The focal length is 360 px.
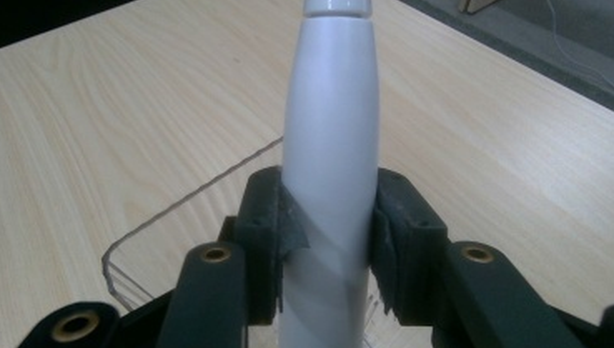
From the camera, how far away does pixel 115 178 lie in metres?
0.269

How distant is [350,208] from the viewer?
88 millimetres

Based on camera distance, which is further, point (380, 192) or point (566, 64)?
point (566, 64)

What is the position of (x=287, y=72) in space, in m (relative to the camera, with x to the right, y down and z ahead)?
(-0.019, -0.096, 0.339)

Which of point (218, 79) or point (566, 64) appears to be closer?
point (218, 79)

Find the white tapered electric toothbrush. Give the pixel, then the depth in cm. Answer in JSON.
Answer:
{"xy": [330, 178], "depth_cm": 8.7}

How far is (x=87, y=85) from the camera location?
1.096 ft

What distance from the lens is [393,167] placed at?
0.895ft

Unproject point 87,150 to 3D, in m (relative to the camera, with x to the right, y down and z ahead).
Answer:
(-0.180, -0.019, 0.287)

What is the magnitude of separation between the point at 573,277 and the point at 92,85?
1.338ft

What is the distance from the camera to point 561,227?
0.242 m

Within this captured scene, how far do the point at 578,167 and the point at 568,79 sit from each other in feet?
4.359

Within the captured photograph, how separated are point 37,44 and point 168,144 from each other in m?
0.234

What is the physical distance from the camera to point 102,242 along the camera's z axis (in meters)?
0.238

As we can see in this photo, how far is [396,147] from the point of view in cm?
28.4

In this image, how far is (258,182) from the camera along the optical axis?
0.093 m

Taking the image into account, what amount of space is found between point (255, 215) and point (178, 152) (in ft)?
0.749

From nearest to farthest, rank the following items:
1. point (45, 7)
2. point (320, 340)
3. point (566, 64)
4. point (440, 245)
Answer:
point (440, 245) → point (320, 340) → point (45, 7) → point (566, 64)
